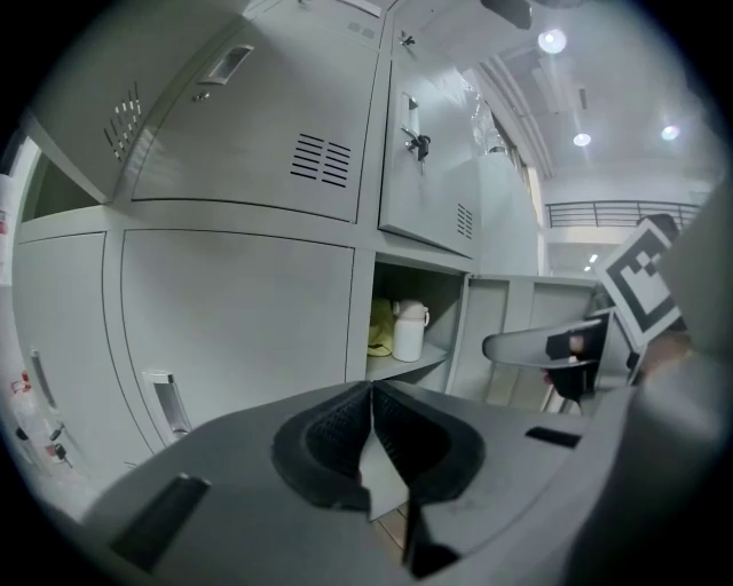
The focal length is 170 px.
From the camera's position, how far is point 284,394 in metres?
0.18

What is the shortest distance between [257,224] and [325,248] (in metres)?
0.08

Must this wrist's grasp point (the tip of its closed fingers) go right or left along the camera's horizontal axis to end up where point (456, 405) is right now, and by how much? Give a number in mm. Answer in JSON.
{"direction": "right", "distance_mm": 33}

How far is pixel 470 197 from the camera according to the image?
32.1 cm

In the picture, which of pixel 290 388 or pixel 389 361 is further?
pixel 389 361

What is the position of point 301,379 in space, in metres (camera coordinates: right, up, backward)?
(-0.080, -0.101, -0.186)

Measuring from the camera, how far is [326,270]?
0.624ft

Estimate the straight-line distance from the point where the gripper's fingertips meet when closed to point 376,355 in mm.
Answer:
278

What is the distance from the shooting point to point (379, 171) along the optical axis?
20.8 centimetres

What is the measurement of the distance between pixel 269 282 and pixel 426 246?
0.23m

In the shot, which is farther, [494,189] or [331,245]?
[494,189]

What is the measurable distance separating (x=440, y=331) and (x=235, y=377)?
46.1 centimetres

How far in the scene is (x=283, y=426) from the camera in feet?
0.17

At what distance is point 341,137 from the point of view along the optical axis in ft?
0.57

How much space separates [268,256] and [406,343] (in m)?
0.31

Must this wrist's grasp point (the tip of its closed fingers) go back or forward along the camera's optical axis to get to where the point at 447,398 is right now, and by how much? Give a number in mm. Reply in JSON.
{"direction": "back", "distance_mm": 34}

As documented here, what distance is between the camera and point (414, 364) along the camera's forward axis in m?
0.36

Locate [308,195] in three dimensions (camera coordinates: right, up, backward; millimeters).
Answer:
(-67, 110, -169)

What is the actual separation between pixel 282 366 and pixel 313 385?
4.7 centimetres

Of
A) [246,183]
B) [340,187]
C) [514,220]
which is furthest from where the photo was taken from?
[514,220]

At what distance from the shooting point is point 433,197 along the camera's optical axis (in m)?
0.25

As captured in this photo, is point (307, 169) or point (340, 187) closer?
point (307, 169)

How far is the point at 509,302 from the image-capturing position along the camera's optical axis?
0.867ft

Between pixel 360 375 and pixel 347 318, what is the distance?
0.287 feet

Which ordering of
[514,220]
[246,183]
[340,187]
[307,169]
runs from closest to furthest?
[246,183] < [307,169] < [340,187] < [514,220]

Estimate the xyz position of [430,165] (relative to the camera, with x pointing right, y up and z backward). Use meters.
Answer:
(0.102, 0.217, -0.241)

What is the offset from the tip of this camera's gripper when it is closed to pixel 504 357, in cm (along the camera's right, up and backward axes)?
(11.2, -0.3, -1.5)
